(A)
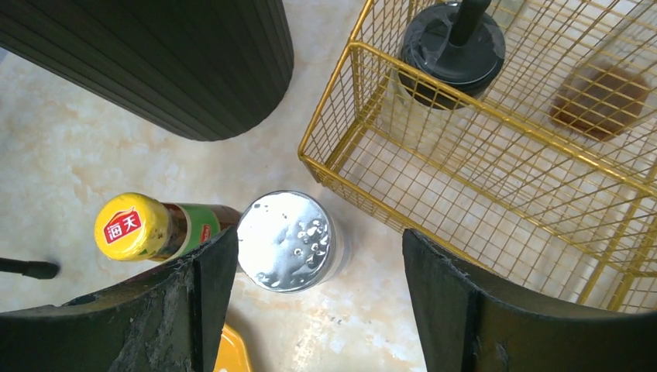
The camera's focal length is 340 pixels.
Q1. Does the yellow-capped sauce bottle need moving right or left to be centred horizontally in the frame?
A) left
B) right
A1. B

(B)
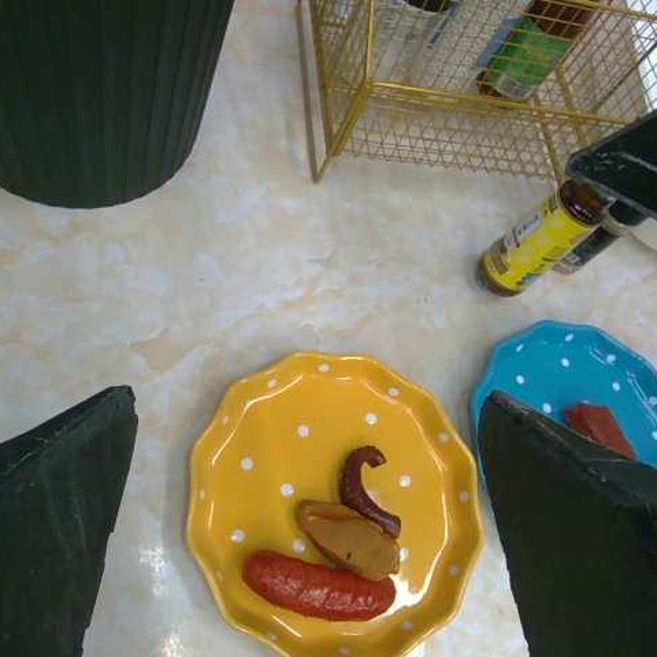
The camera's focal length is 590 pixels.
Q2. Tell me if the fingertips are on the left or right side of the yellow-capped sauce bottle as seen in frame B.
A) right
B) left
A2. B

